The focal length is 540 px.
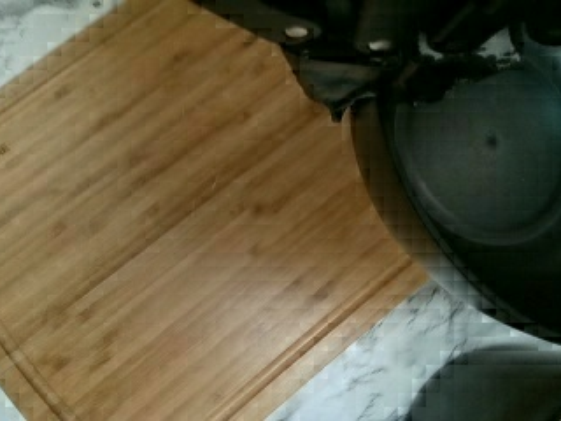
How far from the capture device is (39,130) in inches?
14.86

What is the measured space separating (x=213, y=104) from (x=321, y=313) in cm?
16.7

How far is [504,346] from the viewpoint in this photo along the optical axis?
15.10 inches

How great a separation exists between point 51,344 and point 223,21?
259 millimetres

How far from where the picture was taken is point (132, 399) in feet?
1.146

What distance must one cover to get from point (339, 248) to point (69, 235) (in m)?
0.186

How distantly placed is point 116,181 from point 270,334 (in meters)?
0.150

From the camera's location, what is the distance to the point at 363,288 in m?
0.374

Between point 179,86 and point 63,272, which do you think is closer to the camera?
point 63,272

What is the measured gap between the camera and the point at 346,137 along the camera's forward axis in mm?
391

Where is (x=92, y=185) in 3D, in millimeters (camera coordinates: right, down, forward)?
(-131, -18, 373)

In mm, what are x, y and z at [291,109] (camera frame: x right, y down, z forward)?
(8, -73, 392)

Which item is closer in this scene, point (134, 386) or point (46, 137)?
point (134, 386)

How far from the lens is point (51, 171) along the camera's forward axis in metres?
0.373

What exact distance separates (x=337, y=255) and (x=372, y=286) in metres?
0.032

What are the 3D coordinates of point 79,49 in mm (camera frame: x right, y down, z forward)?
(-147, -118, 392)

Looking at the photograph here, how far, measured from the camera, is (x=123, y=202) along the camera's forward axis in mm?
372

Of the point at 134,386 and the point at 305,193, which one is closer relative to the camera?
the point at 134,386

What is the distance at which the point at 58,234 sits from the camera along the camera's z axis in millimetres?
365

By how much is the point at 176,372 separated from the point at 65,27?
0.273 metres

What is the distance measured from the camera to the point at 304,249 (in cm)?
37.5
